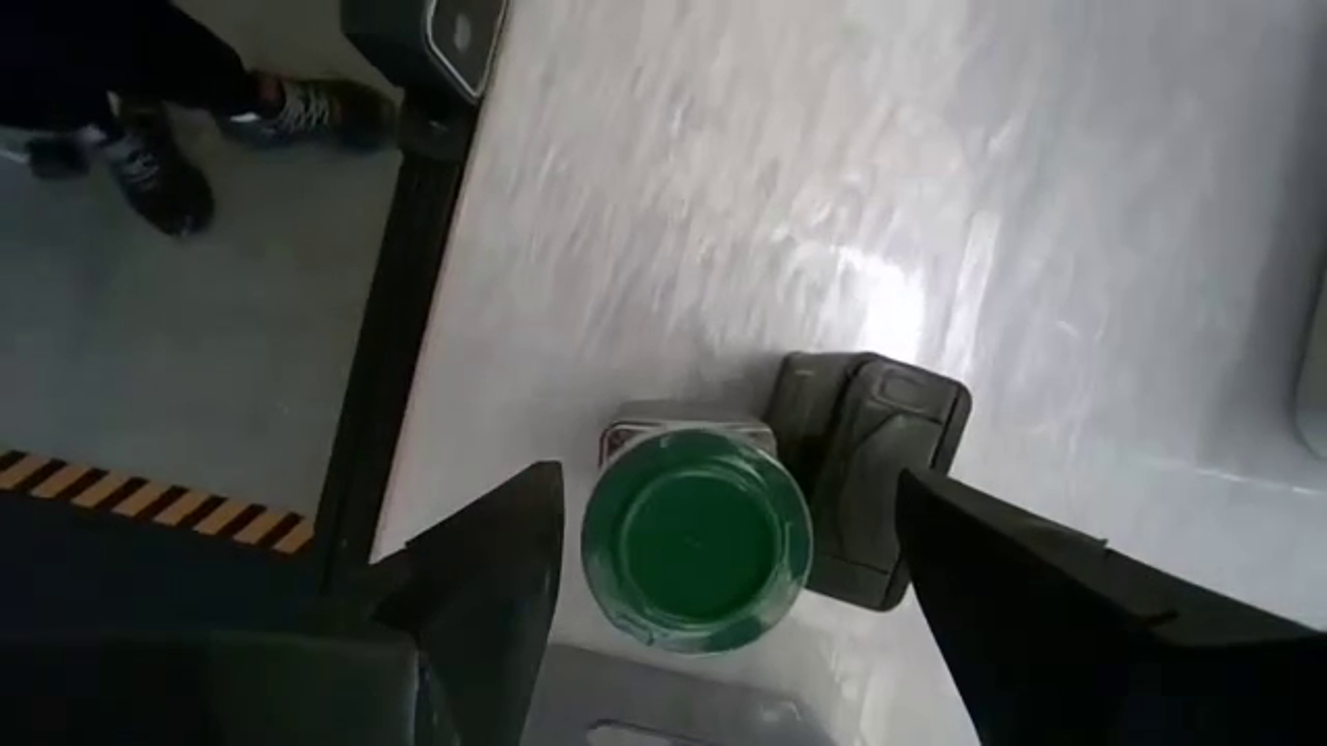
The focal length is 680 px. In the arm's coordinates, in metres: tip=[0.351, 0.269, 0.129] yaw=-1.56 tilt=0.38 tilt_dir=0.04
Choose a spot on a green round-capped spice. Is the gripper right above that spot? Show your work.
Green round-capped spice: at (693, 541)
Spot straight below the gripper: (732, 487)
Gap right in the image ≈ -0.006 m
Gap up in the image ≈ -0.010 m
Image right, in the arm's axes = (cos(yaw), sin(yaw)) = (cos(-1.56), sin(-1.56)) = (0.011, -1.000)
Image up, in the arm's axes = (-sin(yaw), cos(yaw)) = (1.000, 0.011)
Move = gap right × image right + gap up × image up = -0.006 × (0.011, -1.000) + (-0.010) × (1.000, 0.011) = (-0.010, 0.006) m
Goal = tip + move = (0.351, 0.269) + (-0.010, 0.006) = (0.341, 0.275) m
Length of the move = √((-0.010)² + 0.006²) = 0.012 m
Lined up (within 0.02 m)? 0.012 < 0.02, so yes
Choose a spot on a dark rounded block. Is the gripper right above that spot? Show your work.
Dark rounded block: at (873, 477)
Spot straight below the gripper: (732, 487)
Gap right in the image ≈ 0.036 m
Gap up in the image ≈ -0.003 m
Image right, in the arm's axes = (cos(yaw), sin(yaw)) = (cos(-1.56), sin(-1.56)) = (0.011, -1.000)
Image up, in the arm's axes = (-sin(yaw), cos(yaw)) = (1.000, 0.011)
Move = gap right × image right + gap up × image up = 0.036 × (0.011, -1.000) + (-0.003) × (1.000, 0.011) = (-0.003, -0.036) m
Goal = tip + move = (0.351, 0.269) + (-0.003, -0.036) = (0.348, 0.233) m
Length of the move = √((-0.003)² + (-0.036)²) = 0.036 m
Lined up (within 0.02 m)? 0.036 ≥ 0.02, so no
